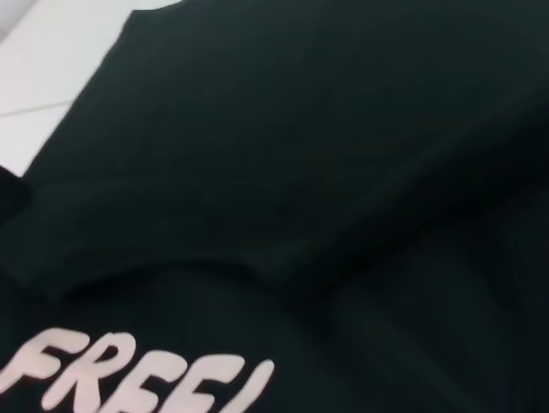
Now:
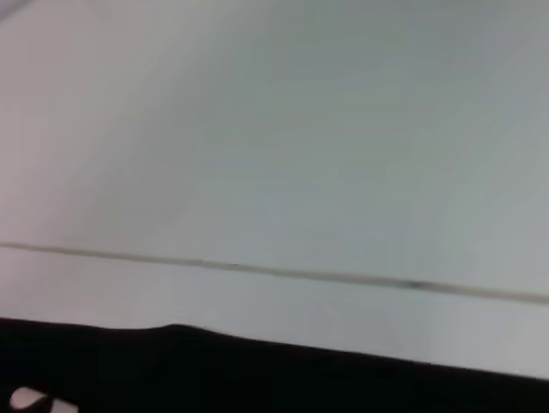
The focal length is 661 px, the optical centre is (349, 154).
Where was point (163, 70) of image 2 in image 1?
out of view
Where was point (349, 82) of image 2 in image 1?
out of view
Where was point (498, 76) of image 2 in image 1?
out of view
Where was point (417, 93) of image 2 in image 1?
out of view
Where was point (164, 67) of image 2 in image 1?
out of view
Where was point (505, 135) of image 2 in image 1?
out of view
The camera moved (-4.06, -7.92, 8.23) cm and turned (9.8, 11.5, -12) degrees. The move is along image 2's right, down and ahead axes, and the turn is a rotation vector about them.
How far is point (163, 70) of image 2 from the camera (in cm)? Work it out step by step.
Same point in image 1: out of view, so can't triangulate
Depth by eye ≈ 67.3 cm
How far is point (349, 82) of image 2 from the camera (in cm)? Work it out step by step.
Same point in image 1: out of view, so can't triangulate
Depth by eye ≈ 56.5 cm
